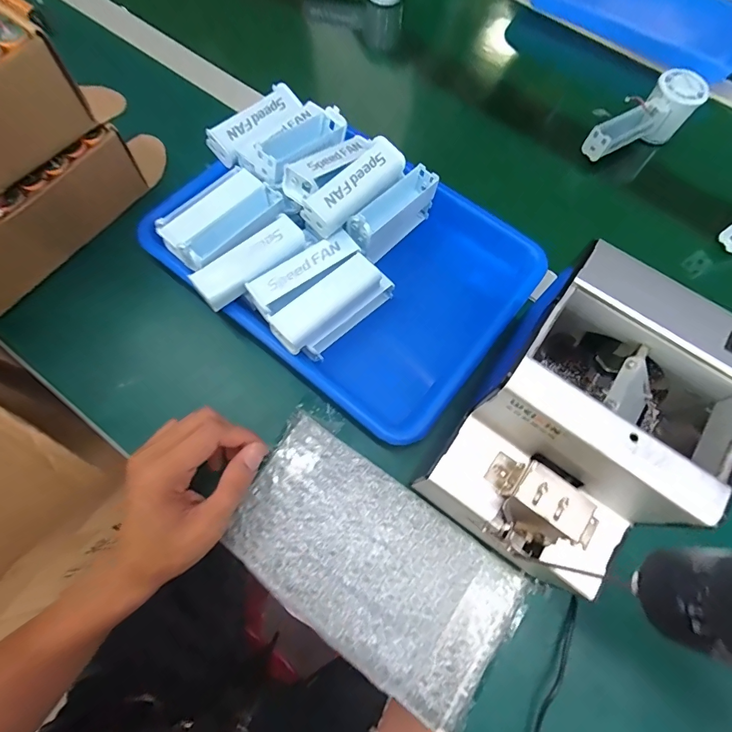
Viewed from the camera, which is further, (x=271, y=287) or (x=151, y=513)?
(x=271, y=287)

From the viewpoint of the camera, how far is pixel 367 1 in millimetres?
575

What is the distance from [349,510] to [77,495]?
9.37 inches

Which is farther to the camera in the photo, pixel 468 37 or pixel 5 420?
pixel 468 37

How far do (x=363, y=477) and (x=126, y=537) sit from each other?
175 mm

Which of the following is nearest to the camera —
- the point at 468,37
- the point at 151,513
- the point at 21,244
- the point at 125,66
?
the point at 151,513

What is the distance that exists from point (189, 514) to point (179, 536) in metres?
0.02

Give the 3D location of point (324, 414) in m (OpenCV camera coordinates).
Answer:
(-0.036, 0.043, 0.353)

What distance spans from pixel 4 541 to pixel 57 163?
0.31 meters

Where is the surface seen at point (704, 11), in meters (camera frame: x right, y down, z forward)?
(0.544, -0.569, 0.639)

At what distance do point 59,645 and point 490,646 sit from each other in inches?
12.19

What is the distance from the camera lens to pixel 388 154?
0.35 meters

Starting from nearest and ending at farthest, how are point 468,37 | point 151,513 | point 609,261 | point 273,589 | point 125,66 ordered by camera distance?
point 609,261 → point 151,513 → point 273,589 → point 125,66 → point 468,37

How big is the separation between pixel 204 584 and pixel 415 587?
13.11 inches

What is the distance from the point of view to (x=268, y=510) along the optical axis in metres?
0.32

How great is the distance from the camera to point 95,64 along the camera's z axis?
0.45 meters

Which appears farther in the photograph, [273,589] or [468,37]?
[468,37]

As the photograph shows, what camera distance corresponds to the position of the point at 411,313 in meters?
0.40

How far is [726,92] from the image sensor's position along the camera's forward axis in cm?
55.7

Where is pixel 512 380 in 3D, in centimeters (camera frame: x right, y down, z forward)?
(8.0, 0.8, 21.8)

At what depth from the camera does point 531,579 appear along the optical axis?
12.41 inches

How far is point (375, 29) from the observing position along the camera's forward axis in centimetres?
60.6

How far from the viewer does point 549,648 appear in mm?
301
